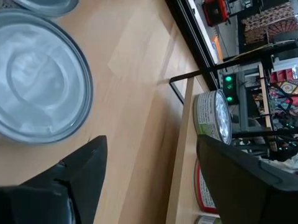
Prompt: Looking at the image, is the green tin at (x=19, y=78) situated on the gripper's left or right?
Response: left

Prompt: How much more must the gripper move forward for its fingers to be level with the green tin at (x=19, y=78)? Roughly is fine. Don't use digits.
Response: two centimetres

